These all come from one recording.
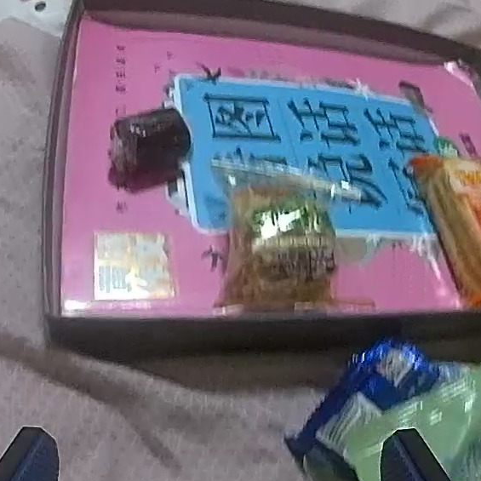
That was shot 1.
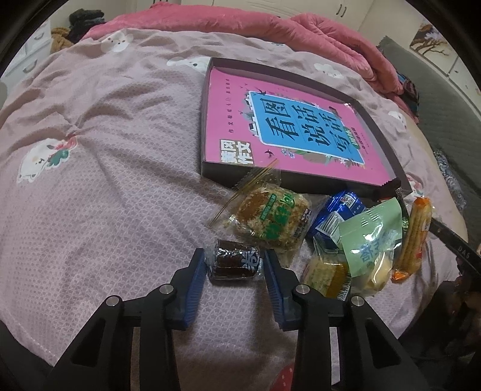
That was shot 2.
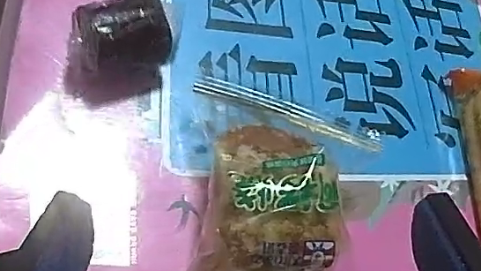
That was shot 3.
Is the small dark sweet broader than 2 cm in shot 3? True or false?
true
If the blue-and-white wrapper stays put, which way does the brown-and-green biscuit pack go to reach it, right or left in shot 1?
right
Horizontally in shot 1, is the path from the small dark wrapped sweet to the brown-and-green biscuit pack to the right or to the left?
right
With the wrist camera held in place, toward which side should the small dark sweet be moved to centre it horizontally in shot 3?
right
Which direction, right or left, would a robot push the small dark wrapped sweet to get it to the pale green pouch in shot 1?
right
